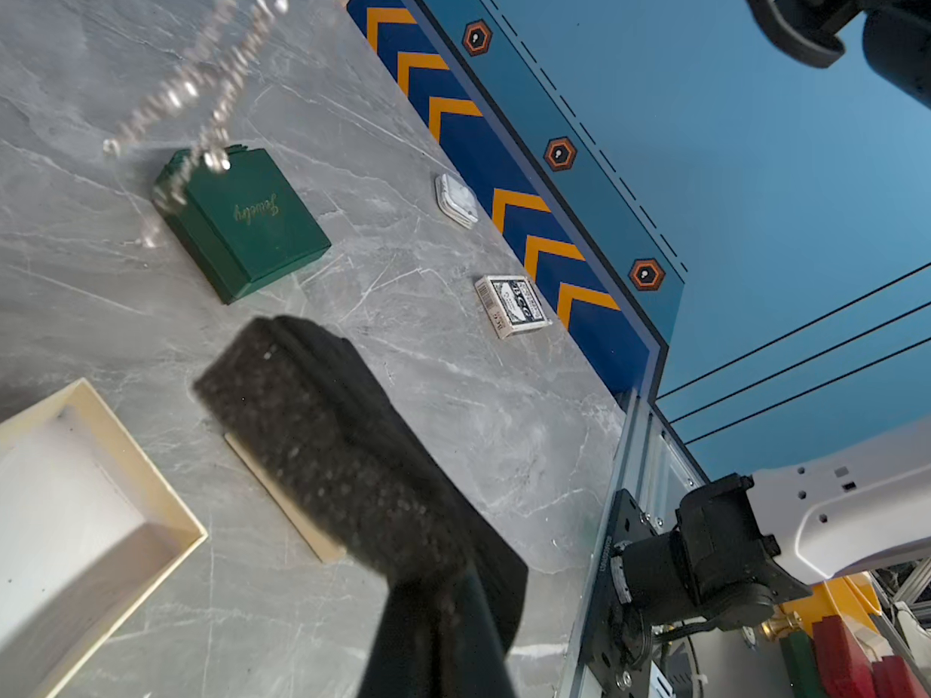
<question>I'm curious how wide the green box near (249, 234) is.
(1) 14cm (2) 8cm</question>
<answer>(2) 8cm</answer>
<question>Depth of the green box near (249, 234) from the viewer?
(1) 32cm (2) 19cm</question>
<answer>(1) 32cm</answer>
